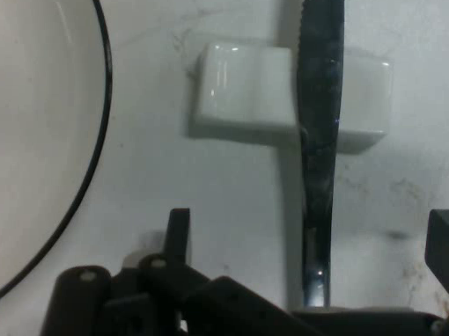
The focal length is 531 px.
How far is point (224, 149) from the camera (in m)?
0.21
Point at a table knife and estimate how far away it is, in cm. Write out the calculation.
Position in the image: (322, 138)
Opposite edges: (298, 111), (340, 112)
Size in the image = √((340 - 298)² + (112 - 111)²) = 42 px
Actual size ≈ 1.5 cm
Depth = focal length · actual size / size in the image = 531 · 1.5 / 42 = 19.0 cm
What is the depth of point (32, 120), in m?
0.21
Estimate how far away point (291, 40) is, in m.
0.22
